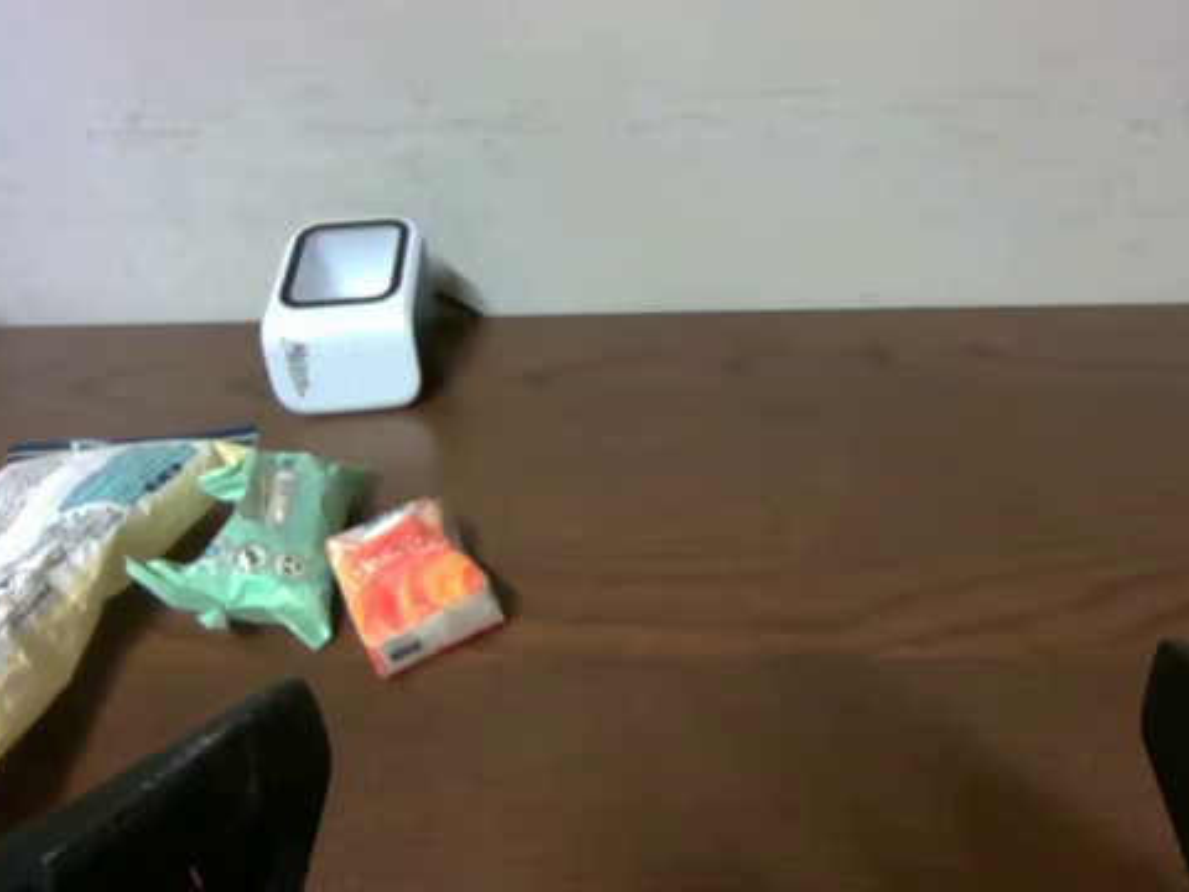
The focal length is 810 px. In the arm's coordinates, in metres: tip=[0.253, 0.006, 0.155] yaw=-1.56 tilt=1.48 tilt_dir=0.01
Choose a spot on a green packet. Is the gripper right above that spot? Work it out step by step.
Green packet: pixel (261, 581)
Going straight down, the gripper lands: below the image
Error right in the image ≈ -0.187 m
Error up in the image ≈ 0.189 m
Image right, in the arm's axes = (cos(yaw), sin(yaw)) = (cos(-1.56), sin(-1.56)) = (0.011, -1.000)
Image up, in the arm's axes = (-sin(yaw), cos(yaw)) = (1.000, 0.011)
Move = error right * image right + error up * image up = -0.187 * (0.011, -1.000) + 0.189 * (1.000, 0.011) = (0.187, 0.189) m
New position = tip + move = (0.253, 0.006) + (0.187, 0.189) = (0.440, 0.195) m
Length of the move = sqrt(0.187^2 + 0.189^2) = 0.266 m
Lined up (within 0.02 m)? 0.266 >= 0.02, so no
